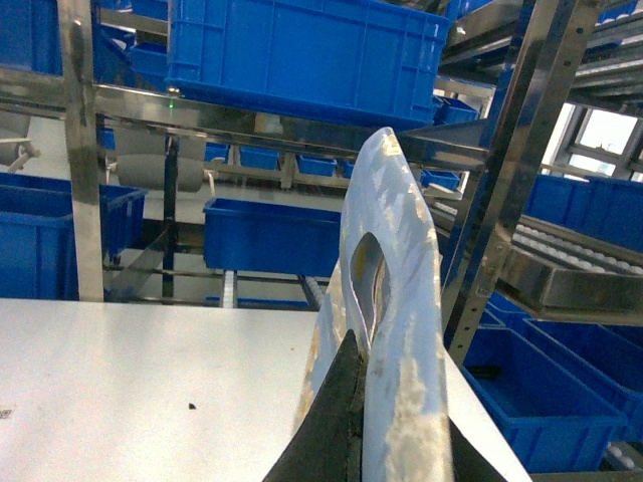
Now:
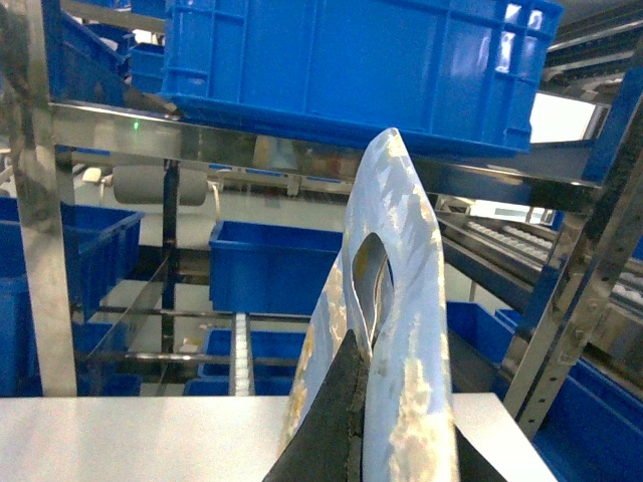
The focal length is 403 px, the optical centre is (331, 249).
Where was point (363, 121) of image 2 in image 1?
[306, 98]
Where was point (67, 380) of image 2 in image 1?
[97, 290]
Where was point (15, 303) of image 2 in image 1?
[57, 237]
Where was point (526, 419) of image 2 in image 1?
[456, 344]
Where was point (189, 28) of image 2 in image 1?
[186, 35]
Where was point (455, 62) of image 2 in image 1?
[373, 58]
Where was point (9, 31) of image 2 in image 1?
[72, 33]
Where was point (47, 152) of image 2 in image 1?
[90, 118]
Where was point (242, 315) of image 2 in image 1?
[231, 272]
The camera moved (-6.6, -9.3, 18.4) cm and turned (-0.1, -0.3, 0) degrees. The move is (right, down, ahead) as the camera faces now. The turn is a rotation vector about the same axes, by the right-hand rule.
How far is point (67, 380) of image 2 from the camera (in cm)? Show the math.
Match in image 1: (97, 290)
Lens distortion: small
Without the rotation = (97, 290) rotated by (0.1, 0.3, 0) degrees = (100, 289)
Shift in y = 289 − 380 = -91 px
Pixels from centre = 289 − 249 = 40 px
Depth = (focal length × move down − pixels from centre × move ahead) / shift = (403 × (-9.3) − 40 × 18.4) / (-91) = (-3747.9 − 736) / (-91) = -4483.9 / (-91) = 49.3 cm
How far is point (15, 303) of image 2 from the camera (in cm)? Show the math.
Match in image 1: (57, 237)
Lens distortion: small
Without the rotation = (57, 237) rotated by (0.1, 0.3, 0) degrees = (60, 236)
Shift in y = 236 − 303 = -67 px
Pixels from centre = 236 − 249 = -13 px
Depth = (focal length × move down − pixels from centre × move ahead) / shift = (403 × (-9.3) − (-13) × 18.4) / (-67) = (-3747.9 − (-239.2)) / (-67) = -3508.7 / (-67) = 52.4 cm
